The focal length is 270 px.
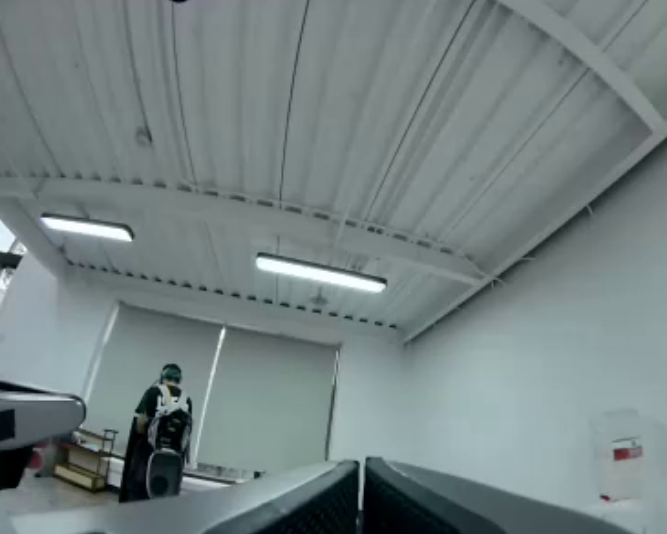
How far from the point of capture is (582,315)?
138.2cm

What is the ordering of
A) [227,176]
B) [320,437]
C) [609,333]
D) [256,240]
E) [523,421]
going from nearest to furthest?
[609,333] → [523,421] → [227,176] → [256,240] → [320,437]

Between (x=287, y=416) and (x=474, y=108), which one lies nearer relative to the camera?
(x=474, y=108)

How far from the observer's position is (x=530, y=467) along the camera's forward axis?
4.276ft

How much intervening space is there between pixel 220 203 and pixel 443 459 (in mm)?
3256

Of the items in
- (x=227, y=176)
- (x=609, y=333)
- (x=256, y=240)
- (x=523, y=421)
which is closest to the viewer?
(x=609, y=333)

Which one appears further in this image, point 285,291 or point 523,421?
point 285,291

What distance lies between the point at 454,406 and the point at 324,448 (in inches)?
73.53

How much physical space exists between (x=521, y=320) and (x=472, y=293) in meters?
0.67

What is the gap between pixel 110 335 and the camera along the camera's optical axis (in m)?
3.47

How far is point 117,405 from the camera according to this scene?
297.9 cm

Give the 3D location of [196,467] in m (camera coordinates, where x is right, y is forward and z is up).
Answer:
(-1.850, 2.793, -2.445)

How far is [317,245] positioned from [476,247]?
1472 mm

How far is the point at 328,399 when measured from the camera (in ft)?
11.53

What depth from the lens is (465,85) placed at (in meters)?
1.32

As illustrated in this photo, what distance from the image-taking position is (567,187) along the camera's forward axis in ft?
5.13

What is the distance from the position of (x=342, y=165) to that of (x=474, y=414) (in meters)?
2.40

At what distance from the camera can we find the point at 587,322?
4.332 feet

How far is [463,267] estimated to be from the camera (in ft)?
7.82

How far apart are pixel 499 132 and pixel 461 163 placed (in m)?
0.32

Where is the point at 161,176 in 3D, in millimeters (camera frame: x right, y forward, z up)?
(-1426, 2176, 794)

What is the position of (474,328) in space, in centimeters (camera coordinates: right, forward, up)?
(142.7, 252.5, -58.5)

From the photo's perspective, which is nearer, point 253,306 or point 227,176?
point 227,176
